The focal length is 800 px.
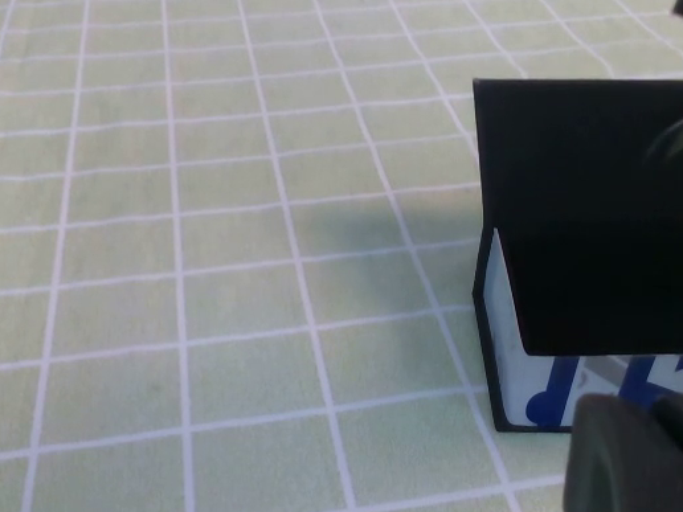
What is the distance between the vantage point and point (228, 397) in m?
0.29

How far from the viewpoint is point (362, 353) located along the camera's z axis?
12.23 inches

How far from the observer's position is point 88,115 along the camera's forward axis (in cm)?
44.7

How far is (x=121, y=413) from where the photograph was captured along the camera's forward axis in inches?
11.44

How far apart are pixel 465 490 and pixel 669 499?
0.19 meters

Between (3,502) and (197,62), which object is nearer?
(3,502)

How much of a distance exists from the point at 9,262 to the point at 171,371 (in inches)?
4.07

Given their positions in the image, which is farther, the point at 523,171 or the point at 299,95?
the point at 299,95

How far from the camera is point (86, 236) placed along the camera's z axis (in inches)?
14.45

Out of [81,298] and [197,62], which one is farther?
[197,62]

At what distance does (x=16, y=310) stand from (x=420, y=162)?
203 millimetres

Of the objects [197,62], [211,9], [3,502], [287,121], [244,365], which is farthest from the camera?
[211,9]

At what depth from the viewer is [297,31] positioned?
0.52 m

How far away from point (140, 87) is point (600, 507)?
0.42 meters

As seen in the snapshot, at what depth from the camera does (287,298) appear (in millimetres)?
334

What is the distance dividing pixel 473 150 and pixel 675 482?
1.111 ft

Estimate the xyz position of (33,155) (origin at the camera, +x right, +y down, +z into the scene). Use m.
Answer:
(-0.159, -0.052, 0.417)

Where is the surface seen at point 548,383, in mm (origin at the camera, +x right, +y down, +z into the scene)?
(69, 43, 268)

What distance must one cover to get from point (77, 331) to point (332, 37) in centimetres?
27.3

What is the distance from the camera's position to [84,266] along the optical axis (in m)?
0.35

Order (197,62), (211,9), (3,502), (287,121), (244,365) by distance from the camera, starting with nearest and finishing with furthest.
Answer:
(3,502), (244,365), (287,121), (197,62), (211,9)

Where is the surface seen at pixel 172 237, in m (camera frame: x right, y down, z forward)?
(-0.077, -0.008, 0.366)

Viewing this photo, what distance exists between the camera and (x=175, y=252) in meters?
0.36
